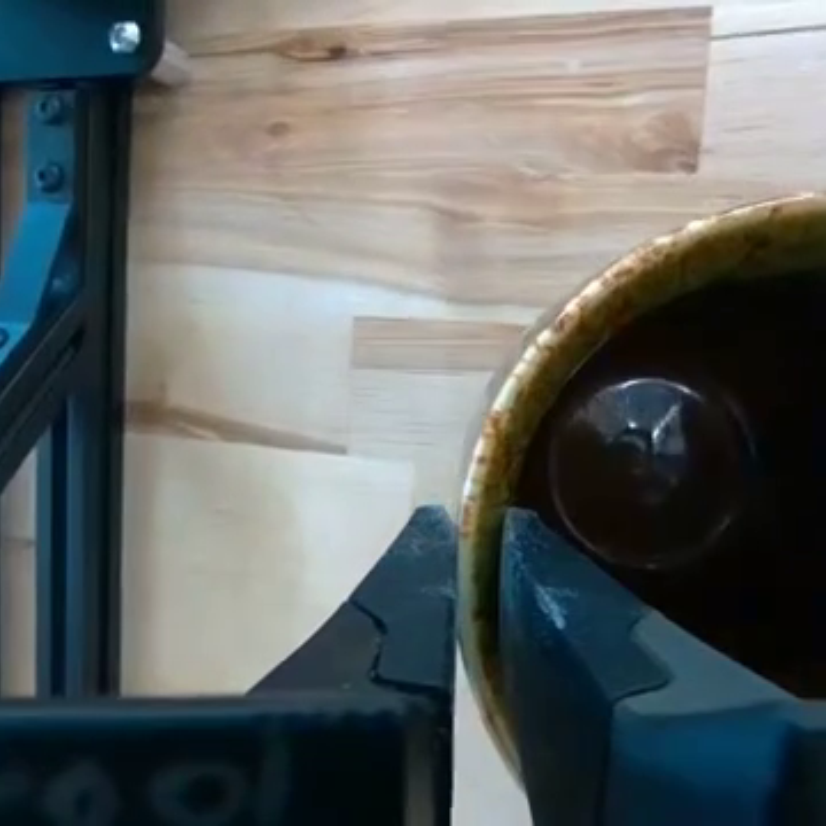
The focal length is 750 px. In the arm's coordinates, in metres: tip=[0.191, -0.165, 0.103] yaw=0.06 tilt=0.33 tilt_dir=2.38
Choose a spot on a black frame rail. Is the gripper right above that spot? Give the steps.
Black frame rail: pixel (19, 320)
Spot straight below the gripper: (538, 443)
Error right in the picture: about -0.145 m
Error up in the picture: about 0.038 m
Picture right, in the arm's axes = (cos(yaw), sin(yaw)) = (cos(0.06), sin(0.06)) = (0.998, 0.060)
Picture up, in the arm's axes = (-sin(yaw), cos(yaw)) = (-0.060, 0.998)
Move = error right * picture right + error up * picture up = -0.145 * (0.998, 0.060) + 0.038 * (-0.060, 0.998) = (-0.147, 0.029) m
New position = tip + move = (0.191, -0.165) + (-0.147, 0.029) = (0.044, -0.136) m
Length of the move = sqrt((-0.147)^2 + 0.029^2) = 0.150 m
Lined up (within 0.02 m)? 0.150 >= 0.02, so no
